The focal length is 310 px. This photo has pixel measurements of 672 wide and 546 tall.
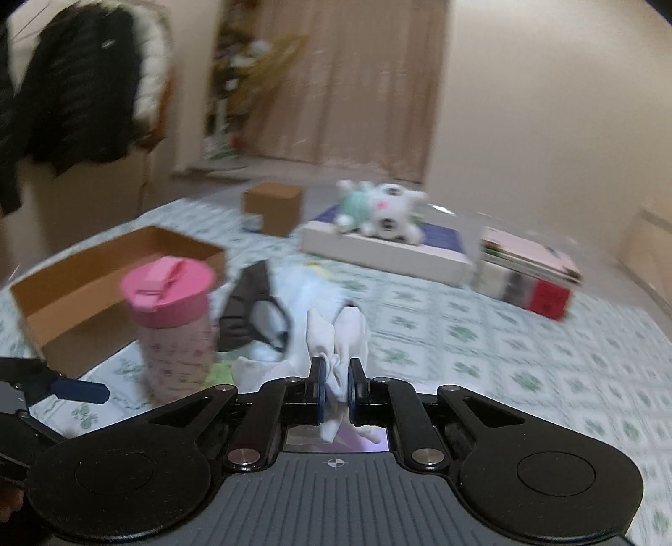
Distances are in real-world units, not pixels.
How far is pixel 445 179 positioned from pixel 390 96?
3.192ft

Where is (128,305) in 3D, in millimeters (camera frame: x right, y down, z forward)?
(-181, 13, 233)

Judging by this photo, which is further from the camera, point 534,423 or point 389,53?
point 389,53

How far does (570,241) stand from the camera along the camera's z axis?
4.109ft

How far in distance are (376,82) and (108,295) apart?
214.0 cm

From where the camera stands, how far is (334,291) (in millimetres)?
405

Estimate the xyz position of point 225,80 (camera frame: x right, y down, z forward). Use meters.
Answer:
(-0.650, -1.259, 1.498)

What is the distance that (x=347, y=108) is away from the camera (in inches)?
77.23

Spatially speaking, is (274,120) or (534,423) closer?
(534,423)

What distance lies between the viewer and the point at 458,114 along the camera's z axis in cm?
119.7

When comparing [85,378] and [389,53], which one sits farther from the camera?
[389,53]

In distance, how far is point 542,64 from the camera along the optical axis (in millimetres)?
953

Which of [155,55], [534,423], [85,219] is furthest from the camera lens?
[85,219]

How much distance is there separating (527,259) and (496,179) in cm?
92.6

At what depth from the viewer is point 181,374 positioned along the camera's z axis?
10.64 inches

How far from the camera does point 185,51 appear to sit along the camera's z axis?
4.266 ft

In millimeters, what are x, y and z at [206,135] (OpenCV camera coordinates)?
(-864, -1052, 1825)

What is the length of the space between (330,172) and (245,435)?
2.04m

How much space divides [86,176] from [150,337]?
156.4 centimetres

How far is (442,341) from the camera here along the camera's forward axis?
1.478ft

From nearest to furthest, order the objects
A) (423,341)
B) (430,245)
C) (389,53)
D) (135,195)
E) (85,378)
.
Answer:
(85,378) → (423,341) → (430,245) → (135,195) → (389,53)

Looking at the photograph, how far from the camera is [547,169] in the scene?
3.850 ft

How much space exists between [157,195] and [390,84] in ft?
5.61
